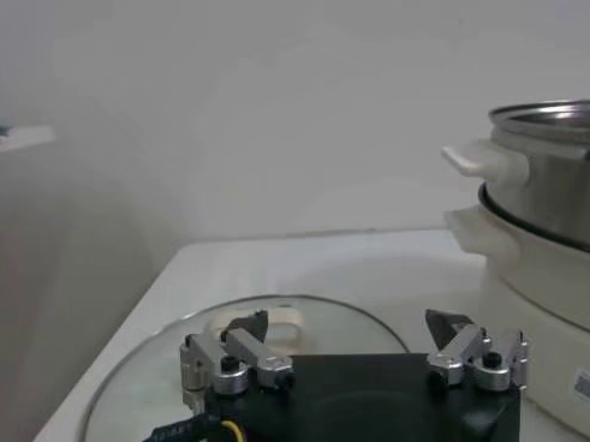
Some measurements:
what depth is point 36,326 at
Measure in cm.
It's 76.4 centimetres away.

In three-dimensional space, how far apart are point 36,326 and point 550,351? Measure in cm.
approx 83.3 centimetres

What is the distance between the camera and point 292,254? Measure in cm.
It's about 61.6 centimetres away.

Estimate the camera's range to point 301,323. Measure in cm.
Somewhere near 33.2 centimetres.

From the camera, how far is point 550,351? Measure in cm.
Roughly 26.4 centimetres.

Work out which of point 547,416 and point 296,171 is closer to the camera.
Point 547,416 is closer.

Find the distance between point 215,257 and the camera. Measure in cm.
Its depth is about 62.1 centimetres.

